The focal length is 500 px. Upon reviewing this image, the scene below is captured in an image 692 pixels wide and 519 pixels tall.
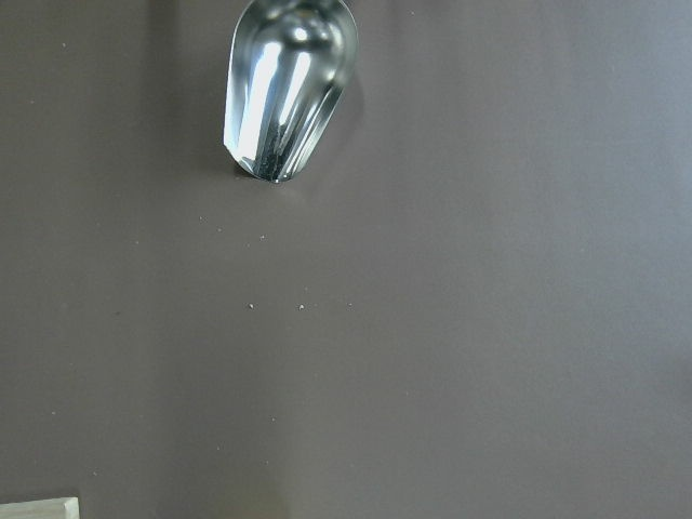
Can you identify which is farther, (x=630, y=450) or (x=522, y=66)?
(x=522, y=66)

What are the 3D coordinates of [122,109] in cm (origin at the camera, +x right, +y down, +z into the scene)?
(-18.9, -12.5, 42.0)

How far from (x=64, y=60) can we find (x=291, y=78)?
0.205m

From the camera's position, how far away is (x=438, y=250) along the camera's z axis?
0.392 m

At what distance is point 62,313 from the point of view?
396mm

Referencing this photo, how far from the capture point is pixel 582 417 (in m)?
0.369

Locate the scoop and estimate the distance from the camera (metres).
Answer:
(282, 87), 0.391 metres

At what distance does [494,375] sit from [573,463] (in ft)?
0.272

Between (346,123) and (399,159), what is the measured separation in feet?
0.173

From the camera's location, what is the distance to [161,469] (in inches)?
14.75

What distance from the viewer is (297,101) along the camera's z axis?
15.38 inches

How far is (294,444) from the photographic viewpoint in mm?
374

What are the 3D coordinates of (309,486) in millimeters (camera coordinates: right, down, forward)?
(-28, 168, 369)

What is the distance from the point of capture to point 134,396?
1.258ft

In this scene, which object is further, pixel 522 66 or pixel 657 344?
pixel 522 66

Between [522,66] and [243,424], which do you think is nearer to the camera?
[243,424]

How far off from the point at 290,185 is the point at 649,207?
283 mm

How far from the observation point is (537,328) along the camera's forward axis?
0.380m
